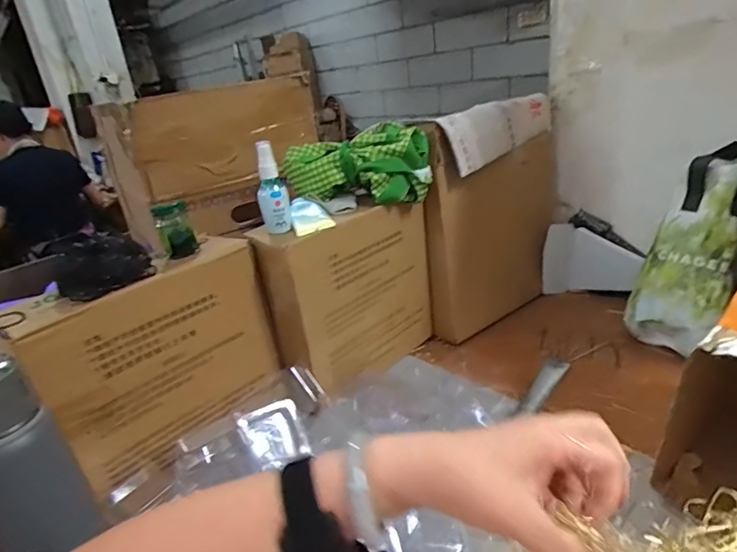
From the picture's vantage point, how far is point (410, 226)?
783mm

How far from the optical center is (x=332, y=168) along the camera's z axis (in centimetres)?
73.8

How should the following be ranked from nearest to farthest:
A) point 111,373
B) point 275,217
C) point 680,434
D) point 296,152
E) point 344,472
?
1. point 344,472
2. point 680,434
3. point 111,373
4. point 275,217
5. point 296,152

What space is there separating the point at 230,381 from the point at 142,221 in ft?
1.90

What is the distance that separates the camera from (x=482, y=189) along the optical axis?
2.670 ft

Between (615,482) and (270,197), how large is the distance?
1.670 feet

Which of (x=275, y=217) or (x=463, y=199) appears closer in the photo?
(x=275, y=217)

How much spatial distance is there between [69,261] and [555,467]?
532 millimetres

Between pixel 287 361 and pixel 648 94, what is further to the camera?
pixel 648 94

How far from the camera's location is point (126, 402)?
1.853 ft

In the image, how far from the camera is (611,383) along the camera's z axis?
0.76 meters

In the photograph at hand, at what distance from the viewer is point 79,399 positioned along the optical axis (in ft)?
1.74

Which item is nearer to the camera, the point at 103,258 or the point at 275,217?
the point at 103,258

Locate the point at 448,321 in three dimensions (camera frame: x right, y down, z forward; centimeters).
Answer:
(14.3, 8.1, 86.5)

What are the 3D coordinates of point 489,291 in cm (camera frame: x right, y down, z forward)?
(22.4, 2.9, 89.4)

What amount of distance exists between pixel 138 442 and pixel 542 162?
81.4 cm

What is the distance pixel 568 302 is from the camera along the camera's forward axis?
0.95 m

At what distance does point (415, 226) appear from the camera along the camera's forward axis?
790 mm

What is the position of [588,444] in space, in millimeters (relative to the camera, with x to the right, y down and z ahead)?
(125, 96, 277)

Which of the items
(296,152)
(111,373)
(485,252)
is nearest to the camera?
(111,373)

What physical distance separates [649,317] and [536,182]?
0.32 m

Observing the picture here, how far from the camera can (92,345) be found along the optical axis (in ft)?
1.72

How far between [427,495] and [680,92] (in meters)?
0.83
